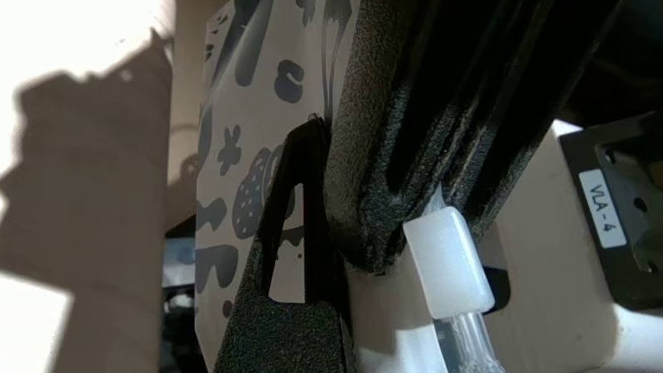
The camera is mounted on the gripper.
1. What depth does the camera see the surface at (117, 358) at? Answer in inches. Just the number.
9
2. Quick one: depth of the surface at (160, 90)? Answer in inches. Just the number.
12
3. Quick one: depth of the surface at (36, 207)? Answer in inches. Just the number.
9
